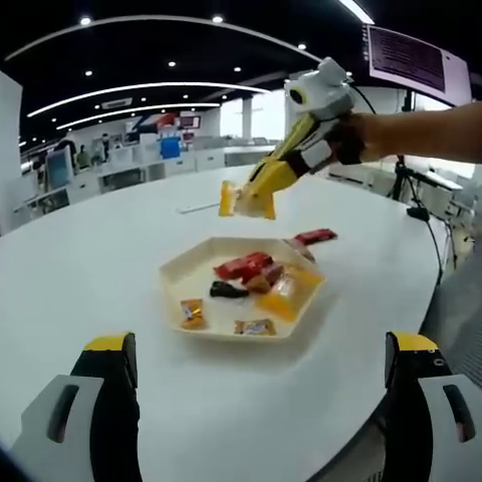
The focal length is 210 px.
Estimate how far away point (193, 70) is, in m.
3.67
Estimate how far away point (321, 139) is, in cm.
21.4
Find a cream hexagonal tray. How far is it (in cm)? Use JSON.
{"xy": [188, 275], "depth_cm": 30.3}
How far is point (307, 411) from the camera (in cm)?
14.0
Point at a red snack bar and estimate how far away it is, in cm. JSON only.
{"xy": [246, 266], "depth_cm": 30.0}
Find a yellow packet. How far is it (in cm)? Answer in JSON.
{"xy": [235, 201], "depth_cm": 24.1}
